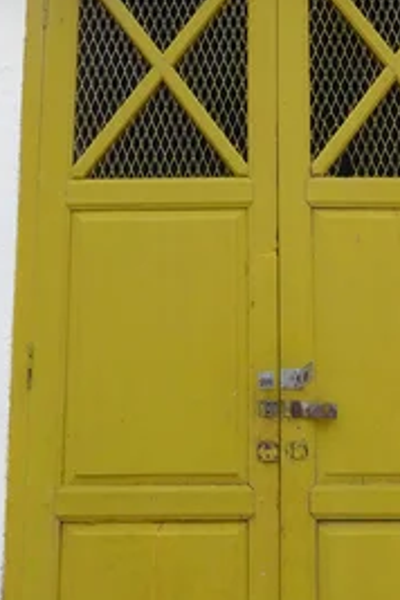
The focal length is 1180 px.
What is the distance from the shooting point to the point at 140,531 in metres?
3.86

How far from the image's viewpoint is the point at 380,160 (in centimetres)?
402

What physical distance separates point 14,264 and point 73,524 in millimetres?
882

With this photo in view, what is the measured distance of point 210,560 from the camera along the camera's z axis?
3.82 metres

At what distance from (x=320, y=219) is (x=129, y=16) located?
99 centimetres

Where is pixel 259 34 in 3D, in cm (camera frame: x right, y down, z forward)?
(21, -93, 407)

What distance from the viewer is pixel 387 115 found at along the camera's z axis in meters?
4.05

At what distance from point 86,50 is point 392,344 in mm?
1486

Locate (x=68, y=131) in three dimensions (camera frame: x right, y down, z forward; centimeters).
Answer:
(-45, -58, 408)

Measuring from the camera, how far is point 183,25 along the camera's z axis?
4134 mm

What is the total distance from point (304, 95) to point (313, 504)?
4.52ft

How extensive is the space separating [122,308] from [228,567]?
907mm

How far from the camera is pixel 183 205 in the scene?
399cm

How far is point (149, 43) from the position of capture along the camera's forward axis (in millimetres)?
4109

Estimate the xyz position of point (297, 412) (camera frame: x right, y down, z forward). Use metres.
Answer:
(0.32, 0.36, 3.84)

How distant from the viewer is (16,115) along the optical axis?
4084 mm

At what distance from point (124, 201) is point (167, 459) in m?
0.88

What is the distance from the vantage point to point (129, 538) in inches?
152
